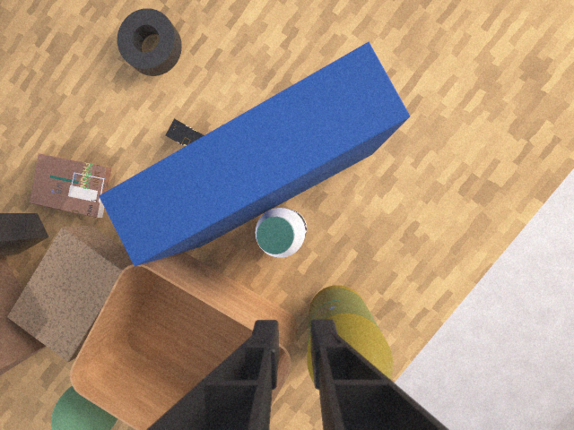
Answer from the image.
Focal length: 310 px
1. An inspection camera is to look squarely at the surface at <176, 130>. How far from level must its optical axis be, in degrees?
90 degrees
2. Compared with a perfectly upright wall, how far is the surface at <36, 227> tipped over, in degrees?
0 degrees
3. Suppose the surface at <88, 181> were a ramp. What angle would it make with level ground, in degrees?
0 degrees
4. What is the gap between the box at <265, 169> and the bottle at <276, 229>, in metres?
0.006 m
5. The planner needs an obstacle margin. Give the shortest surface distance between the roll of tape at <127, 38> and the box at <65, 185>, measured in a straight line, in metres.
0.121 m
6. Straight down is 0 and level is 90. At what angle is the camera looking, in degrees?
5 degrees
